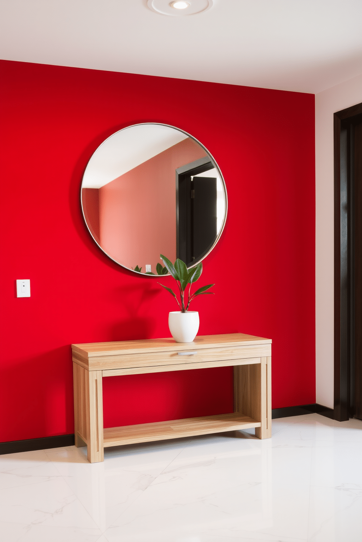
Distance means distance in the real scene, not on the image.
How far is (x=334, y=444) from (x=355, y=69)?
2368 mm

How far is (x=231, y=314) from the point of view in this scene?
353cm

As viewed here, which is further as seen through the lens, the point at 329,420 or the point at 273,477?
the point at 329,420

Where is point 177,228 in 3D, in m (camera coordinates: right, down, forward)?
(-0.02, -0.28, 3.34)

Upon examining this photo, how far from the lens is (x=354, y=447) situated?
9.84ft

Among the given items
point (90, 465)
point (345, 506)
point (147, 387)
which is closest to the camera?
point (345, 506)

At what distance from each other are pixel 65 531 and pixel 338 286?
2357 mm

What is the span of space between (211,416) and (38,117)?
2.20 metres

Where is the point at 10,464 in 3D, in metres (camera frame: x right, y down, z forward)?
(-0.95, 1.07, 2.80)

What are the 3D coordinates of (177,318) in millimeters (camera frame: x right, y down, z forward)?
(-19, 290, 3084)

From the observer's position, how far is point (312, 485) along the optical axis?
8.07 ft

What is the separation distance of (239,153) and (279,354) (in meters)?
1.47

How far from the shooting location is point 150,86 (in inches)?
130

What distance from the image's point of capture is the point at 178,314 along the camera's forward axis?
122 inches

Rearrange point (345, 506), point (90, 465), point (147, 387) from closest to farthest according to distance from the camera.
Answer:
point (345, 506) < point (90, 465) < point (147, 387)

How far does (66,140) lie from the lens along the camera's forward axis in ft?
10.2

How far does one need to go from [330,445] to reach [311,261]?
1338 millimetres

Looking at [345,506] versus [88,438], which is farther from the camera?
[88,438]

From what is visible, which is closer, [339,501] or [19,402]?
[339,501]

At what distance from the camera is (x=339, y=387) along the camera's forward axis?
3529 mm

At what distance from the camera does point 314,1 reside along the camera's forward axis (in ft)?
7.81

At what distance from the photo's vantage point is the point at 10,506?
2.28m

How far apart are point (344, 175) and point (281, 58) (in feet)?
3.06
